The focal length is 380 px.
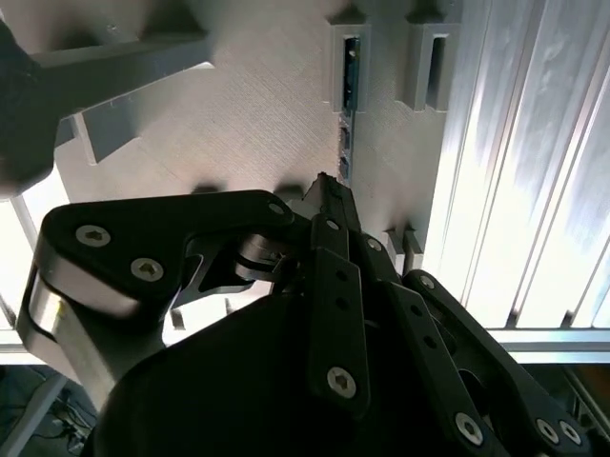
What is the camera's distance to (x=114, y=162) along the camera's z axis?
0.667ft

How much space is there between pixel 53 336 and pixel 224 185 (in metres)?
0.136

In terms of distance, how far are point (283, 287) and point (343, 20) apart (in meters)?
0.128

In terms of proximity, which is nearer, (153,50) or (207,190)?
(153,50)

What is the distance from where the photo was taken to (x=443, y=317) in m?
0.112

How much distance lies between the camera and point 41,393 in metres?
1.506

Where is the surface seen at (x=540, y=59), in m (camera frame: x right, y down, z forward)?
(0.115, -0.081, 0.181)

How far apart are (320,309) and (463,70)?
0.519 feet

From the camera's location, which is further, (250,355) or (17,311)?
(17,311)

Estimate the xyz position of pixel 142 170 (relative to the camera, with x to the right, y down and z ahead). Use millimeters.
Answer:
(-88, -30, 206)

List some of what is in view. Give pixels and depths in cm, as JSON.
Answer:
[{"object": "holder", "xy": [337, 72], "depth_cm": 15.8}]

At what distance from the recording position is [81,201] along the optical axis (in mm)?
216

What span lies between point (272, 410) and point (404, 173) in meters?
0.166

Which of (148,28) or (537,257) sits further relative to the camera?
(537,257)

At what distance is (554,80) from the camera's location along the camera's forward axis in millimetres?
186

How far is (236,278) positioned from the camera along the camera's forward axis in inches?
4.47

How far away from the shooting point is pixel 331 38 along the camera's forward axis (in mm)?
173

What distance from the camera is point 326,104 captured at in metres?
0.188
